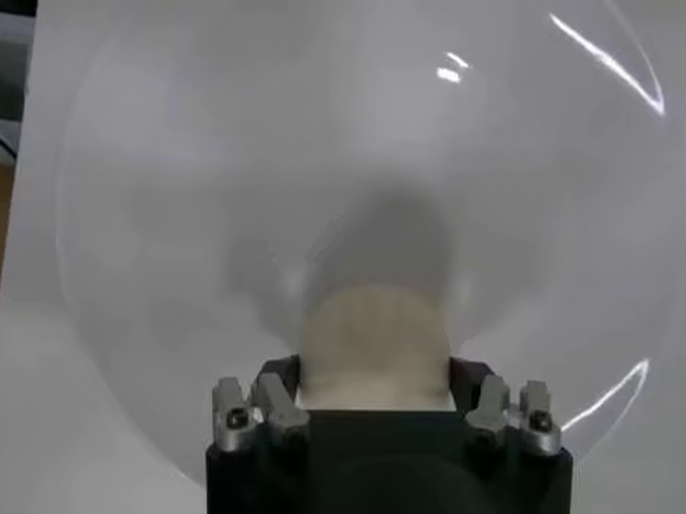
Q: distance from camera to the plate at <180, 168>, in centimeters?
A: 23.9 cm
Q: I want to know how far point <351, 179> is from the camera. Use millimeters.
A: 249 mm
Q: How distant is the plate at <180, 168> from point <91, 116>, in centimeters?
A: 4.7 cm
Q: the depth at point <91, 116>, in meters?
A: 0.223 m
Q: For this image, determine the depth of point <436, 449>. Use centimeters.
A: 14.7 cm
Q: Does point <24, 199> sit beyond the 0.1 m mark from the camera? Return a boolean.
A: true
